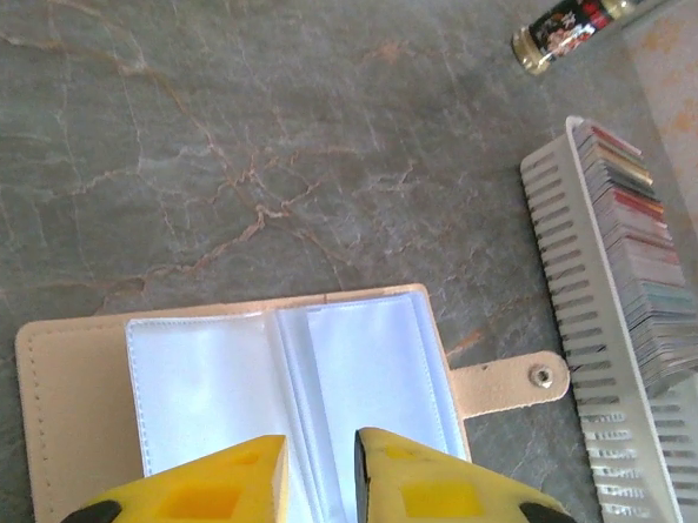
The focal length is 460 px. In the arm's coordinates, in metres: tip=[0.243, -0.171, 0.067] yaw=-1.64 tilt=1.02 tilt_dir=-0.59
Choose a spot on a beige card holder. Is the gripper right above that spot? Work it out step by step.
Beige card holder: pixel (74, 379)
Where the gripper would land: (199, 459)
Error right in the picture ≈ -0.037 m
Error up in the picture ≈ 0.019 m
Picture right, in the arm's axes = (cos(yaw), sin(yaw)) = (cos(-1.64), sin(-1.64)) = (-0.069, -0.998)
Picture up, in the arm's axes = (-sin(yaw), cos(yaw)) = (0.998, -0.069)
Move = error right * picture right + error up * picture up = -0.037 * (-0.069, -0.998) + 0.019 * (0.998, -0.069) = (0.022, 0.036) m
New position = tip + move = (0.243, -0.171) + (0.022, 0.036) = (0.265, -0.135) m
Distance to move = sqrt(0.022^2 + 0.036^2) = 0.042 m
Lined up (within 0.02 m)? 0.042 >= 0.02, so no
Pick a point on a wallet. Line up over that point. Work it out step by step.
Wallet: pixel (90, 443)
Where the gripper would land: (199, 459)
Error right in the picture ≈ -0.030 m
Error up in the picture ≈ 0.004 m
Picture right, in the arm's axes = (cos(yaw), sin(yaw)) = (cos(-1.64), sin(-1.64)) = (-0.069, -0.998)
Picture up, in the arm's axes = (-sin(yaw), cos(yaw)) = (0.998, -0.069)
Move = error right * picture right + error up * picture up = -0.030 * (-0.069, -0.998) + 0.004 * (0.998, -0.069) = (0.006, 0.030) m
New position = tip + move = (0.243, -0.171) + (0.006, 0.030) = (0.249, -0.141) m
Distance to move = sqrt(0.006^2 + 0.030^2) = 0.031 m
Lined up before the move (within 0.02 m)? 0.031 >= 0.02, so no
